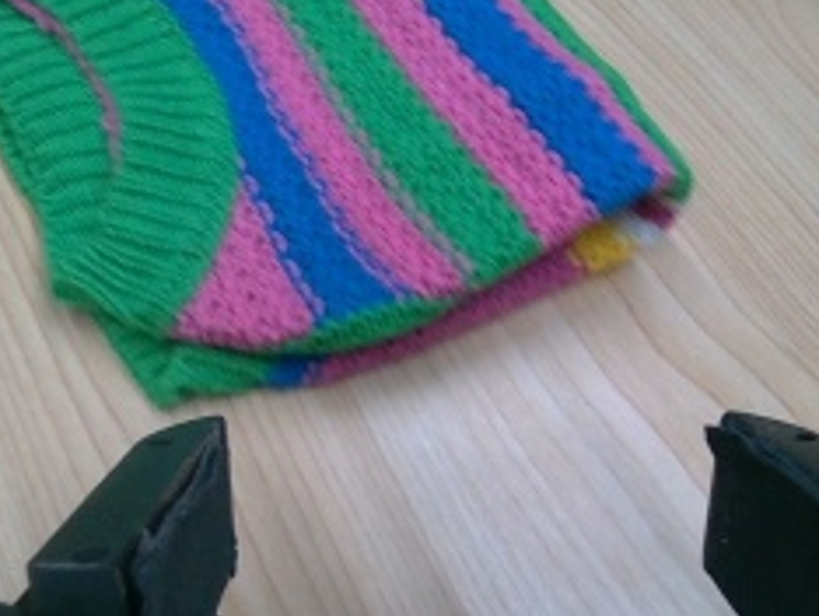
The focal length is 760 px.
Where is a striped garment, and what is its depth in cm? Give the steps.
Pixel: (323, 169)
Edges: (29, 197), (680, 197)
Size in pixels = 680 - 29 = 651 px
True size ≈ 13.8 cm
Depth = focal length · true size / size in pixels = 760 · 13.8 / 651 = 16.1 cm
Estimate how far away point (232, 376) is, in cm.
14.8
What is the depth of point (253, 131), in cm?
16.0
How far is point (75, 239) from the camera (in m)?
0.152
